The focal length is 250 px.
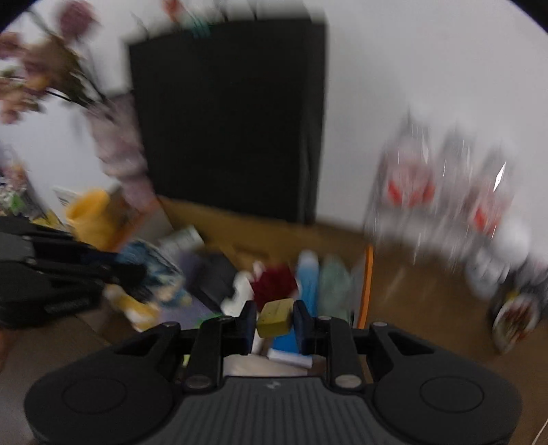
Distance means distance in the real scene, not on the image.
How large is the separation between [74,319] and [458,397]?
425 mm

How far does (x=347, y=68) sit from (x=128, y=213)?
0.431 m

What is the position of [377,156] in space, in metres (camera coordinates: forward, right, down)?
(0.307, 0.136, -0.120)

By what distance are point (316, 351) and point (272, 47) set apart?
208 millimetres

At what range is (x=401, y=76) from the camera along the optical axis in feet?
0.705

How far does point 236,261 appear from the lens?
13.77 inches

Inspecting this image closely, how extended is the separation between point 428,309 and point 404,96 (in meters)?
0.274

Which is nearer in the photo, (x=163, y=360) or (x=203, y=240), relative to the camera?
(x=163, y=360)

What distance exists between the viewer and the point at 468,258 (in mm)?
331

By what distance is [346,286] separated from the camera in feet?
0.904

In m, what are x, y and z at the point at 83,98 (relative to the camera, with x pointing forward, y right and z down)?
(0.247, -0.284, -0.218)

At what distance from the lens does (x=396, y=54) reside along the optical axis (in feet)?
0.646

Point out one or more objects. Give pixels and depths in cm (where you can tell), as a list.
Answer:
- box [219,226]: 32.7 cm
- small yellow block [276,317]
- small round tin [514,315]

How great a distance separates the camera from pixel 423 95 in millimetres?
218

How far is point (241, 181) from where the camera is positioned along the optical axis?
274 millimetres

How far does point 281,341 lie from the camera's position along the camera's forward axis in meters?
0.239

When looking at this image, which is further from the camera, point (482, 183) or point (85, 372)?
point (482, 183)

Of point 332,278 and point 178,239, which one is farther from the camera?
point 178,239
